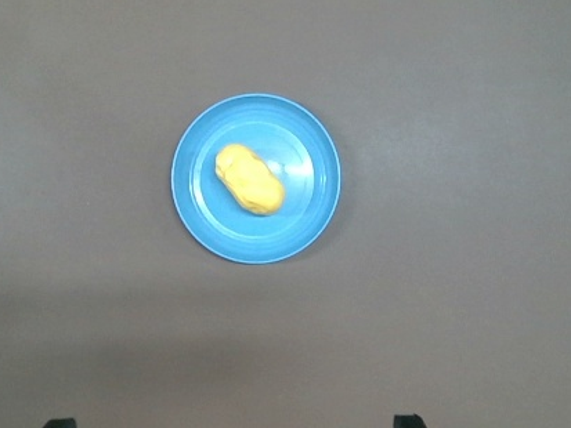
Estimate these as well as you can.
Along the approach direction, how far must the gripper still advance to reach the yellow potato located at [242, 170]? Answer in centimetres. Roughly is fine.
About 44 cm along the axis.
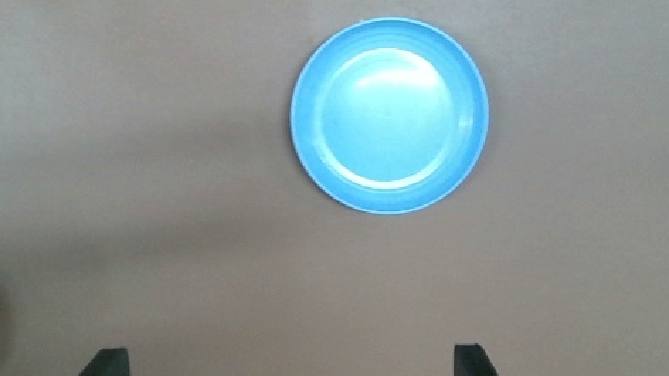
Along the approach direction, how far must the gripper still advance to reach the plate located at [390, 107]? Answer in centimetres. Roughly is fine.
About 41 cm along the axis.
